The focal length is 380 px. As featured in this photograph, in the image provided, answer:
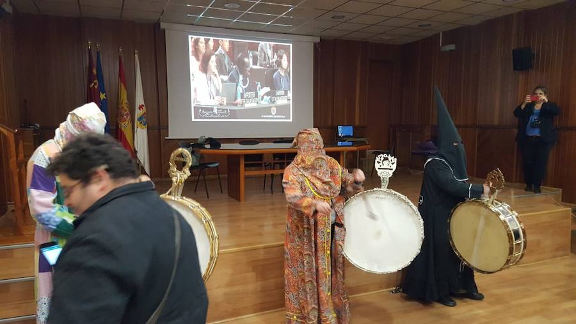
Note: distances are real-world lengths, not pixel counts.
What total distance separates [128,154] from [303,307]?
1.74 metres

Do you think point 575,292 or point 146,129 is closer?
point 575,292

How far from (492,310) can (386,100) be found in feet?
20.0

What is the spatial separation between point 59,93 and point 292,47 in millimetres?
4090

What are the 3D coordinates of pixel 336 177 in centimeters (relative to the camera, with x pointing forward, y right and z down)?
(237, 30, 10)

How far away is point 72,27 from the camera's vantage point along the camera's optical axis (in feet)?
19.4

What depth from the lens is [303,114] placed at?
24.9ft

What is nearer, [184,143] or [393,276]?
[393,276]

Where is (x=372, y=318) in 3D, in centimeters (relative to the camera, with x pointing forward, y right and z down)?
(288, 64, 118)

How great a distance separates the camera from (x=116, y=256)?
2.58 feet

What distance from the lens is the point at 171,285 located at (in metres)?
0.90

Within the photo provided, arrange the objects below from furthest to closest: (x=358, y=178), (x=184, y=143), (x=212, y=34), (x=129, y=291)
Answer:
1. (x=212, y=34)
2. (x=184, y=143)
3. (x=358, y=178)
4. (x=129, y=291)

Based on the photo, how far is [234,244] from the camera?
3.11 meters

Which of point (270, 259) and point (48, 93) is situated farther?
point (48, 93)

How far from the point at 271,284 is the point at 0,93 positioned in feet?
11.3

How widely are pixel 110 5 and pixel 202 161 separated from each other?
2804 millimetres

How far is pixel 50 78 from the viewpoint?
5.89 meters

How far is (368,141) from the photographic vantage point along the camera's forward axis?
841 centimetres

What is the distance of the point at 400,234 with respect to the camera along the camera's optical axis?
90.2 inches

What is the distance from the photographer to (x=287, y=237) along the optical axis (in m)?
2.42

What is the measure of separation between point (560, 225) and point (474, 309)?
6.70 ft

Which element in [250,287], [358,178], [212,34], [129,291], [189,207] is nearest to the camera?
[129,291]

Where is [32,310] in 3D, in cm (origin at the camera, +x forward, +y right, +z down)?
(257, -173, 101)
